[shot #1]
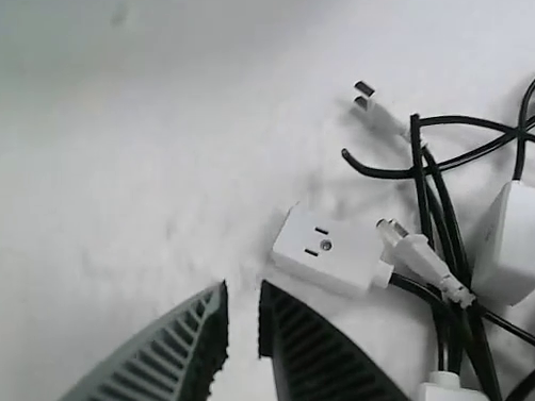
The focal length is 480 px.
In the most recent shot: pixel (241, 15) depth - 349 mm
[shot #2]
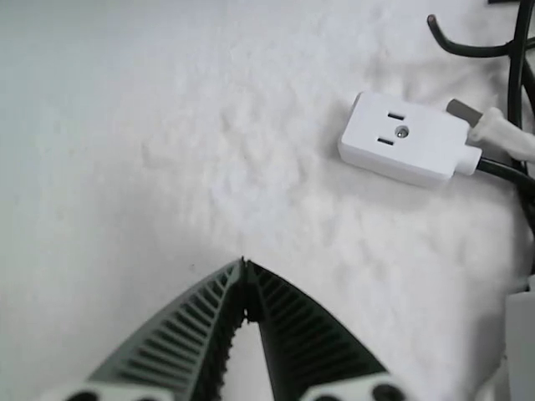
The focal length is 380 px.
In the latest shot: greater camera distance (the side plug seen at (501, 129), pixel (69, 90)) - pixel (69, 90)
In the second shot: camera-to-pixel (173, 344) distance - 89 mm
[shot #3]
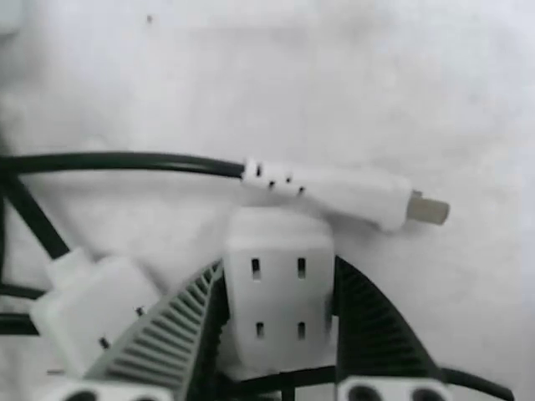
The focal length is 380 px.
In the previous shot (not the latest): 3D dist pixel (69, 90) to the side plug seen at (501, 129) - 253 mm
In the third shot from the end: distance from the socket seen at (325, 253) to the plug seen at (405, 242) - 37 mm
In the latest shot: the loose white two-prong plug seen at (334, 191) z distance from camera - 98 mm
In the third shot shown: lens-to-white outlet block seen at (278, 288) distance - 99 mm
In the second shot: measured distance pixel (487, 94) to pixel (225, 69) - 138 mm
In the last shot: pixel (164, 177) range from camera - 116 mm
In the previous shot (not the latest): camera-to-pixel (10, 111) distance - 266 mm
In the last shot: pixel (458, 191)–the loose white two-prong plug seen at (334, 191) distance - 44 mm
